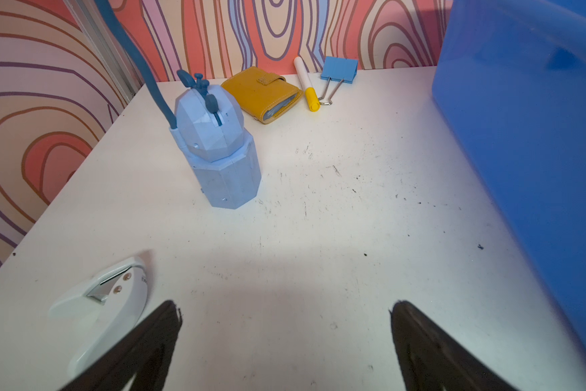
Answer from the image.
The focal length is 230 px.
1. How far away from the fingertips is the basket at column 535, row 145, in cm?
18.6 cm from the fingertips.
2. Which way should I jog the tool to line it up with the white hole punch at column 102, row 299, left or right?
Easy: left.
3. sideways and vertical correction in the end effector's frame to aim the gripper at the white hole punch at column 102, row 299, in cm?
It's 13.6 cm left and 5.8 cm down.
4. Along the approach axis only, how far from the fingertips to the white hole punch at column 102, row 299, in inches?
The white hole punch at column 102, row 299 is 2.1 in ahead.
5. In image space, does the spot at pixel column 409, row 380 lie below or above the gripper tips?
The spot at pixel column 409, row 380 appears below the gripper tips in the picture.
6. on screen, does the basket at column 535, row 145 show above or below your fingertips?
The basket at column 535, row 145 appears above the fingertips in the frame.
